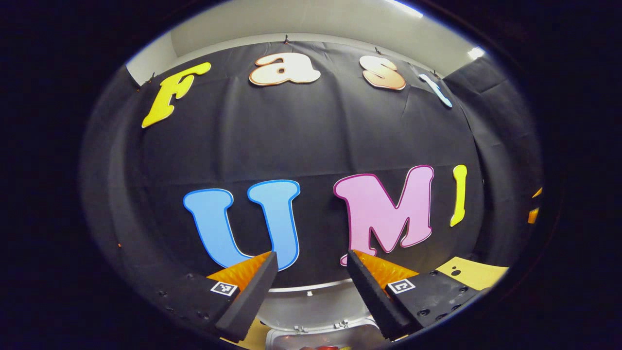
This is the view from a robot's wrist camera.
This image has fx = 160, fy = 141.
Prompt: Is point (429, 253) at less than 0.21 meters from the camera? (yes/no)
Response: No

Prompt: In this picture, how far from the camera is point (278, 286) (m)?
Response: 0.377 meters

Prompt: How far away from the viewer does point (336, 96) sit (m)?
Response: 0.406 meters

